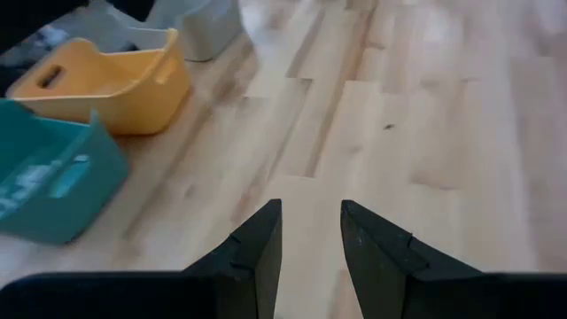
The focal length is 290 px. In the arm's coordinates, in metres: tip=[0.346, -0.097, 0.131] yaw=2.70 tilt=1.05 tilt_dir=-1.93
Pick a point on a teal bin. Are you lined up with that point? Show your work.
Teal bin: pixel (64, 164)
Going straight down, the gripper lands at: (325, 304)
Offset right in the image ≈ -0.227 m
Offset up in the image ≈ 0.111 m
Image right, in the arm's axes = (cos(yaw), sin(yaw)) = (cos(2.70), sin(2.70)) = (-0.904, 0.427)
Image up, in the arm's axes = (-sin(yaw), cos(yaw)) = (-0.427, -0.904)
Move = offset right × image right + offset up × image up = -0.227 × (-0.904, 0.427) + 0.111 × (-0.427, -0.904) = (0.158, -0.197) m
New position = tip + move = (0.346, -0.097) + (0.158, -0.197) = (0.504, -0.294) m
Distance to move = √(0.158² + (-0.197)²) = 0.253 m
Lined up (within 0.02 m)? 0.253 ≥ 0.02, so no
